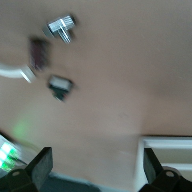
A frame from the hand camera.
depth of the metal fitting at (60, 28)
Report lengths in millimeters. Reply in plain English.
The camera is separated from the metal fitting at (60, 28) by 268mm.
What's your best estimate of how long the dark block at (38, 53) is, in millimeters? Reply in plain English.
The overall length of the dark block at (38, 53) works out to 65mm.
